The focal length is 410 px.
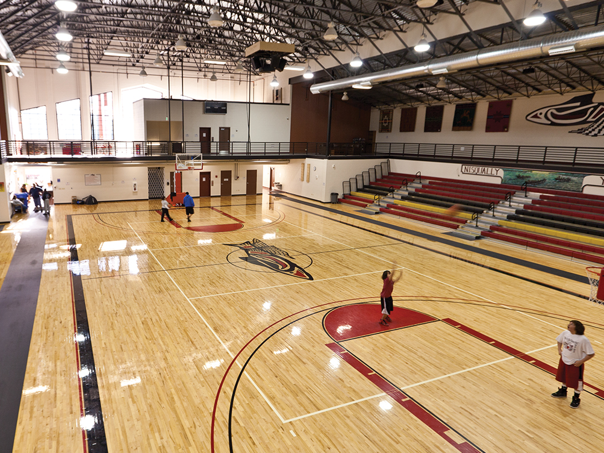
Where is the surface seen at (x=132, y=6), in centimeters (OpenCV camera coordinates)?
(-739, -959, 1705)

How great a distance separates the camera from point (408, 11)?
58.6 feet

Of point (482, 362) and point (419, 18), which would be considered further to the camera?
point (419, 18)

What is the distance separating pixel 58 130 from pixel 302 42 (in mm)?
18228

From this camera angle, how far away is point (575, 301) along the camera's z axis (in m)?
11.4

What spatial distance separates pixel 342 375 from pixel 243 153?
73.1 feet

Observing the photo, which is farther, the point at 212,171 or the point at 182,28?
the point at 212,171

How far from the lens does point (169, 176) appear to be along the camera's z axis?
25.5 metres

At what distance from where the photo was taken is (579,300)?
37.5ft

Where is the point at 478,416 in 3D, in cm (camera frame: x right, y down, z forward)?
(254, 277, 621)

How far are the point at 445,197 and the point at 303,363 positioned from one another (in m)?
17.1

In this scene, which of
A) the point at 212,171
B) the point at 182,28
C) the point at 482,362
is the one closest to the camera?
the point at 482,362

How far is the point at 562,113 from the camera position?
2198cm

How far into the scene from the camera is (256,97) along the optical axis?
33128mm

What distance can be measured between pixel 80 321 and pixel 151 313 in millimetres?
1478

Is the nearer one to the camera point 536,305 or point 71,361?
point 71,361

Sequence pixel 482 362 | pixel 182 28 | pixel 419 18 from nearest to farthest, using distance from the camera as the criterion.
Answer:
pixel 482 362
pixel 419 18
pixel 182 28

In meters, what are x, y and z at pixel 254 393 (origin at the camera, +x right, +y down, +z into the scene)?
(-0.77, 2.63, 6.37)

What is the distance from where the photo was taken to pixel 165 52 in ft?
88.0

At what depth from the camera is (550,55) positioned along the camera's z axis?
1306cm

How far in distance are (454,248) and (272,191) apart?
17.4 meters

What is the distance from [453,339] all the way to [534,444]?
2.98 meters

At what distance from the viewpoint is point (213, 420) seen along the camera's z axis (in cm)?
564
